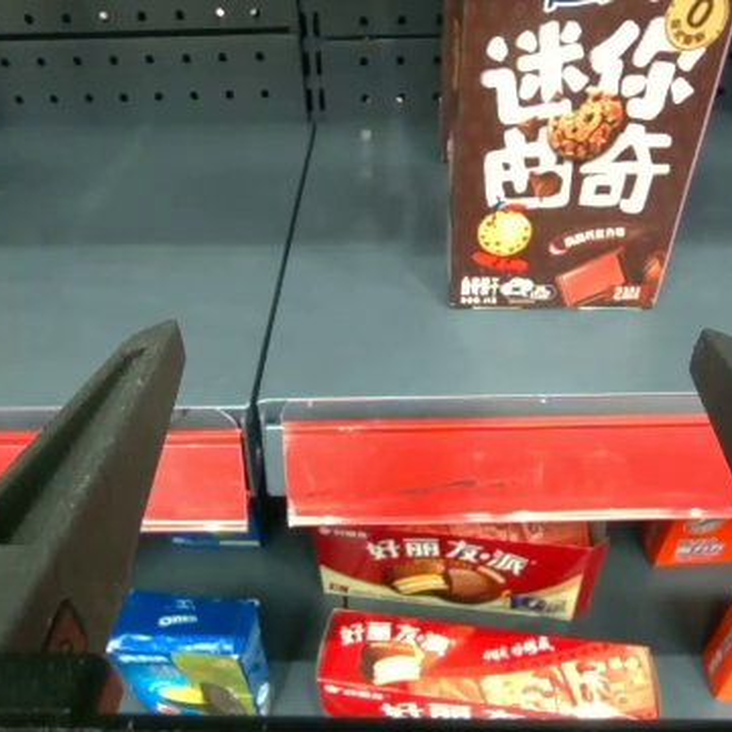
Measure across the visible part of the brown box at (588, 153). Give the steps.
Physical size: about 9.1 cm
Edge pixels: (452, 153), (696, 153)
Apparent size = 696 - 452 = 244 px
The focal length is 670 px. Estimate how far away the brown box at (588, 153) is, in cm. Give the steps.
Distance from the camera = focal length * physical size / apparent size = 670 * 9.1 / 244 = 25.0 cm
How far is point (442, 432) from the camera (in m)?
0.247
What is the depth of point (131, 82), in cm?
46.3
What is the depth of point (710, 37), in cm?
22.4
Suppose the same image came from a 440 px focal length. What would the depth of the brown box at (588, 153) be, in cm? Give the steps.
Distance from the camera = focal length * physical size / apparent size = 440 * 9.1 / 244 = 16.4 cm
